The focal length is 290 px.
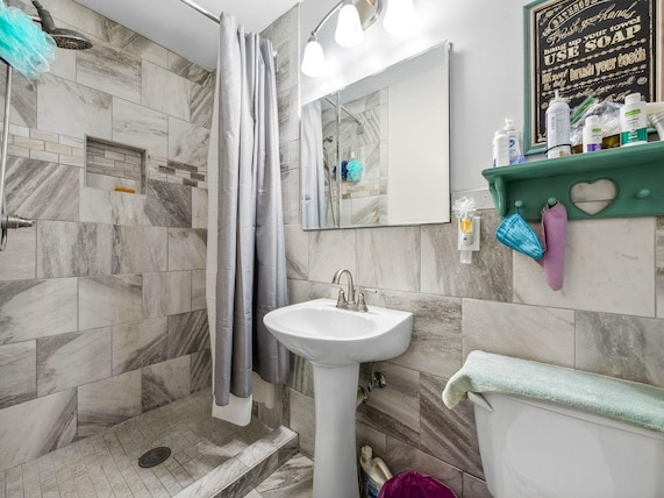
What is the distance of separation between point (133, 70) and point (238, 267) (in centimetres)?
143

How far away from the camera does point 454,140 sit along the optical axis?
108 cm

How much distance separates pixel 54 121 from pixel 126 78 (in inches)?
18.9

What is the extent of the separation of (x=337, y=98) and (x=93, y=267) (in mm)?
1600

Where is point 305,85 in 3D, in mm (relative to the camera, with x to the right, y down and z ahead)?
(-146, -901, 1612)

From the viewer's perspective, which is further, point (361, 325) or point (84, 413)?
point (84, 413)

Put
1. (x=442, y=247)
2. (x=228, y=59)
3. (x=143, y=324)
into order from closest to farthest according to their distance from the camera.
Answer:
1. (x=442, y=247)
2. (x=228, y=59)
3. (x=143, y=324)

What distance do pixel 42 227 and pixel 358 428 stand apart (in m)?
1.82

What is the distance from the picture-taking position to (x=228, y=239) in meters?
1.39

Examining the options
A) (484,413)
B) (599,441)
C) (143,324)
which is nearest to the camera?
(599,441)

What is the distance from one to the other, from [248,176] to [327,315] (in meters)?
0.78

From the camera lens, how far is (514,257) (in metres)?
0.95

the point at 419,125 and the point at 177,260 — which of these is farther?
the point at 177,260

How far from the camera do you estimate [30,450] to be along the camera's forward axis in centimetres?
142

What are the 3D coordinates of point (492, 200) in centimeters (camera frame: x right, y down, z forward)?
(54, -16, 98)

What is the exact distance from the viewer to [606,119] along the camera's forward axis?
2.54ft

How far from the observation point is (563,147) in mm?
801

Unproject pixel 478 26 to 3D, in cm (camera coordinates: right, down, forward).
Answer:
(51, -78, 101)

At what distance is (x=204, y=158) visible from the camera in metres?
2.16

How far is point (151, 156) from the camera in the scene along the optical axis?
1.86 m

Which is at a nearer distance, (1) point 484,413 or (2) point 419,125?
(1) point 484,413

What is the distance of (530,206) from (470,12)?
728 mm

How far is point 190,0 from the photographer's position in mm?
1376
